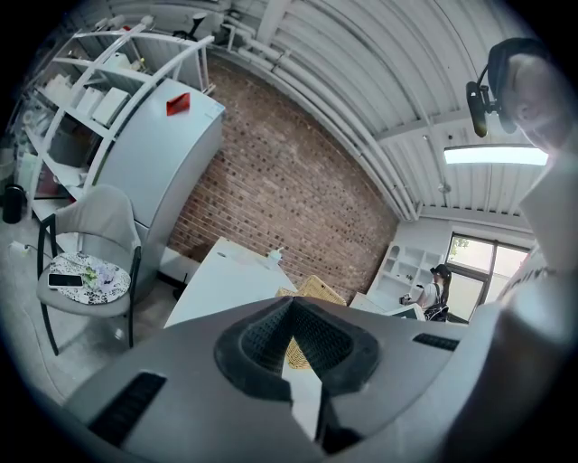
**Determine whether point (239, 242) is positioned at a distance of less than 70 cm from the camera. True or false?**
False

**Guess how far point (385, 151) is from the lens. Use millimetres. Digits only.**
1761

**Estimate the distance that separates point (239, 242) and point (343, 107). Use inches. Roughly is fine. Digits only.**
74

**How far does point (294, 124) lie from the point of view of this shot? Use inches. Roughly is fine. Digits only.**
56

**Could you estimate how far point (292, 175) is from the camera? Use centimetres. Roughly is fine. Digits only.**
151

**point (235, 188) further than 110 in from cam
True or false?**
False

